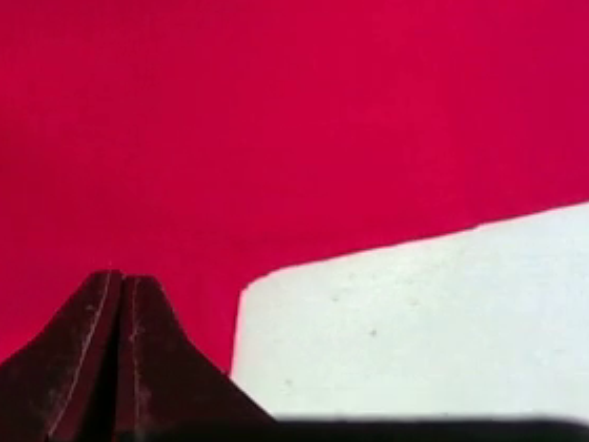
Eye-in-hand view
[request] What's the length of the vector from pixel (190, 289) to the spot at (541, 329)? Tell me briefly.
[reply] About 0.164 m.
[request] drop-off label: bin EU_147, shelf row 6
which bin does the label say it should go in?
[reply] it should go in bin EU_147.
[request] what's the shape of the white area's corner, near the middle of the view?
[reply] slightly rounded corner
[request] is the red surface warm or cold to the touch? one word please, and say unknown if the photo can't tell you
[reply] unknown
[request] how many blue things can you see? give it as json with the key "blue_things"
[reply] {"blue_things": 0}
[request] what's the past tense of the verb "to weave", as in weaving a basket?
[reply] wove
